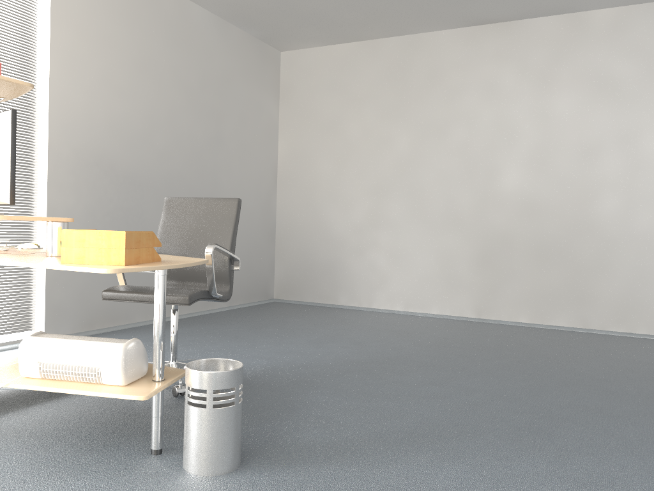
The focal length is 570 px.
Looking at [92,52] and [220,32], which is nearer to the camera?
[92,52]

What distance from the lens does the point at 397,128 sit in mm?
6129

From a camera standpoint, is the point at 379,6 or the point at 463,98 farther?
the point at 463,98

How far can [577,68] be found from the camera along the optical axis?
210 inches

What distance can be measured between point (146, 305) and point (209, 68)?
94.8 inches

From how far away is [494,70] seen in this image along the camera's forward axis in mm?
5666

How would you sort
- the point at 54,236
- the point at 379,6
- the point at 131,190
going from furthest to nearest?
the point at 379,6
the point at 131,190
the point at 54,236

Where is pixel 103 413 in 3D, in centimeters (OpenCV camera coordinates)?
(-102, 77, 260)

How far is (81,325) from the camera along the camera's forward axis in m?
4.37

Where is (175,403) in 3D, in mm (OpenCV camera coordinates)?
(-741, 775, 2777)

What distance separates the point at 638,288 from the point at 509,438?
11.1 ft

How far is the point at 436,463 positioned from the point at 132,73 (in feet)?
13.1

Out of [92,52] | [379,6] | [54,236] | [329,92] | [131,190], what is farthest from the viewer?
[329,92]

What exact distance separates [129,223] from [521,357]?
3289 mm

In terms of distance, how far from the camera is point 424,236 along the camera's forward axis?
19.7ft

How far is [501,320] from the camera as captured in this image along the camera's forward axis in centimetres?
565

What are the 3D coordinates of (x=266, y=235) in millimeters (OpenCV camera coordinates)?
(-716, -116, 6649)

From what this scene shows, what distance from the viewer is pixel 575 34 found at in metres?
5.32

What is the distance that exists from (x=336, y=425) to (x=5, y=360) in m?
1.80

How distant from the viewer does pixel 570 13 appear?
5341 mm

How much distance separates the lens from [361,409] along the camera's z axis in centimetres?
278

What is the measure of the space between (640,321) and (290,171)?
13.0 ft

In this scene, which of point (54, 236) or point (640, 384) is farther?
point (640, 384)
